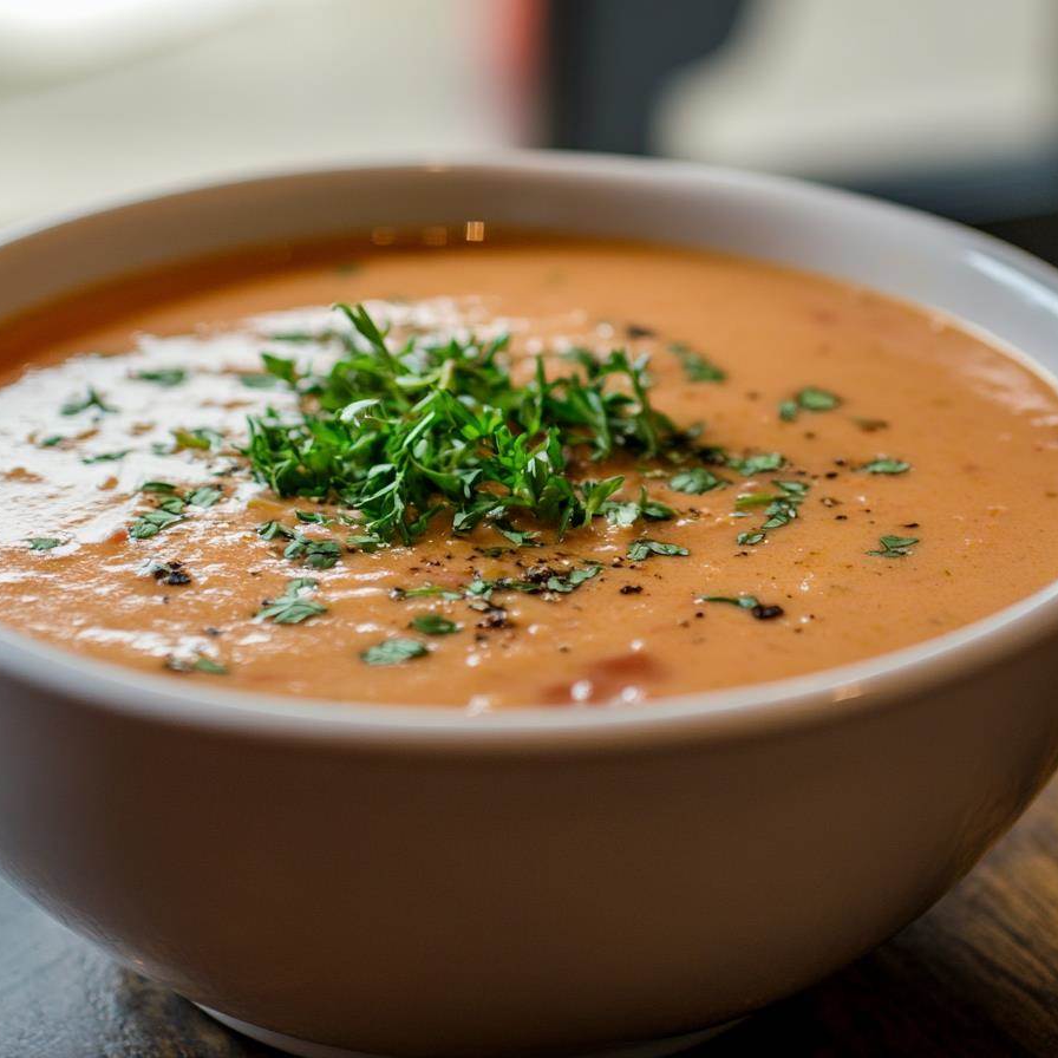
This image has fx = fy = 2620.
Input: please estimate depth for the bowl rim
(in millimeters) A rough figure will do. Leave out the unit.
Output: 247
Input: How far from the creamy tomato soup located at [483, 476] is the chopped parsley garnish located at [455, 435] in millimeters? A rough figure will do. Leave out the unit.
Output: 12
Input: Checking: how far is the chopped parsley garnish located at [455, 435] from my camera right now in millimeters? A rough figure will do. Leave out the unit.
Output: 328
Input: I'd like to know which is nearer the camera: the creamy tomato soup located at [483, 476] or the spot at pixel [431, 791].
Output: spot at pixel [431, 791]
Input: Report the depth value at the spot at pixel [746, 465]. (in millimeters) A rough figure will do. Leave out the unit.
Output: 335
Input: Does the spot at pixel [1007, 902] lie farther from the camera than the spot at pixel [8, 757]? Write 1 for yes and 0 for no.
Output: 1
